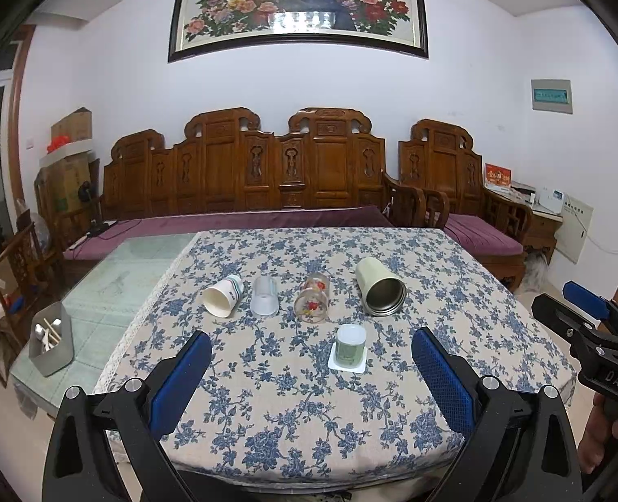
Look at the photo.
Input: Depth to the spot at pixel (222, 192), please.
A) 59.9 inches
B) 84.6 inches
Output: A) 59.9 inches
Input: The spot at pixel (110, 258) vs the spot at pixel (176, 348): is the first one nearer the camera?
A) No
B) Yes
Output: A) No
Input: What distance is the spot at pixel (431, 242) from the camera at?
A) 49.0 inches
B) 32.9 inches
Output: B) 32.9 inches
